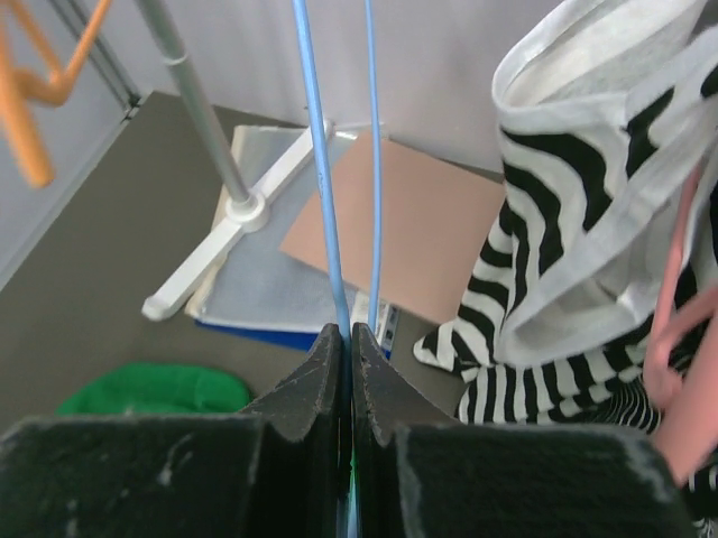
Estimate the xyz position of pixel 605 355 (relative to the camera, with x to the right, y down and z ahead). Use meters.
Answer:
(0.143, 0.048, 0.252)

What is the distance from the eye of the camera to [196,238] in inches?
23.99

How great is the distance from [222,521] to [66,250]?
0.71 metres

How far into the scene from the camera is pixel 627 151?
14.3 centimetres

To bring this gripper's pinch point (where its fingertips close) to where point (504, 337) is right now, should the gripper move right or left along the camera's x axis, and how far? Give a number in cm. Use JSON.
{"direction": "right", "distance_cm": 7.7}

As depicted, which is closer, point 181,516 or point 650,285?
point 181,516

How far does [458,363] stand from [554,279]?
1.019 ft

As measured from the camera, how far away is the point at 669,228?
161 millimetres

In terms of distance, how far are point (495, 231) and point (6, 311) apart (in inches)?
24.43

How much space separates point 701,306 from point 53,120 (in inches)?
32.13

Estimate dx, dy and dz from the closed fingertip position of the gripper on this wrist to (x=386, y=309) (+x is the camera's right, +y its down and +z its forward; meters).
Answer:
(0.037, 0.025, 0.388)

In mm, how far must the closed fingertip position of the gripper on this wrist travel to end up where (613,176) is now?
109

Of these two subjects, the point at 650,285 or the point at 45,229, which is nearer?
the point at 650,285

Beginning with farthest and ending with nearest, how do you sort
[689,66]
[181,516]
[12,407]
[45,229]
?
1. [45,229]
2. [12,407]
3. [689,66]
4. [181,516]

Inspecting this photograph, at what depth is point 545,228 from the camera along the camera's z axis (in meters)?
0.22

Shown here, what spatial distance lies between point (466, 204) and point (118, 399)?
1.585 ft

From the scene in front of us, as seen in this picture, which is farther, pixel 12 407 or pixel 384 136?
pixel 384 136

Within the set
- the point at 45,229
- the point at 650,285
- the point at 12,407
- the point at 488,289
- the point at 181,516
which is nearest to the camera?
the point at 181,516

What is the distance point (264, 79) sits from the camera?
63.5 centimetres

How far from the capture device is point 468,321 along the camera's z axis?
446 mm

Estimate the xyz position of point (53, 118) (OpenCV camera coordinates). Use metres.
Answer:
(-0.465, -0.235, 0.660)

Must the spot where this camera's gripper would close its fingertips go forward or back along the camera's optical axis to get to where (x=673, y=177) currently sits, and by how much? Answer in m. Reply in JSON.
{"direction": "back", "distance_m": 0.019}

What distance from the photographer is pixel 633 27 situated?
0.666 ft

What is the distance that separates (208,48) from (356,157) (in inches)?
10.34

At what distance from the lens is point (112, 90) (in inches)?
29.02

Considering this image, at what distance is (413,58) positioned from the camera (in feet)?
1.73

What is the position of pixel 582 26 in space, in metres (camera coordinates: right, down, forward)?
(0.109, -0.120, 0.211)
